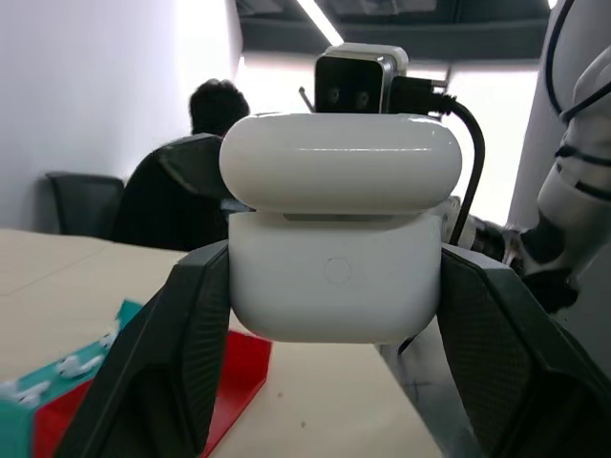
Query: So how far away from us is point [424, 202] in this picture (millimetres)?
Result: 79 millimetres.
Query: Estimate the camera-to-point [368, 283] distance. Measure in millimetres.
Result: 85 millimetres.
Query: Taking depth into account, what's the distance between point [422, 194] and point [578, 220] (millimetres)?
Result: 288 millimetres.
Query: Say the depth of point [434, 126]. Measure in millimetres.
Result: 80 millimetres.
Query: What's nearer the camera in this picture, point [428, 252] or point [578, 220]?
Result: Point [428, 252].
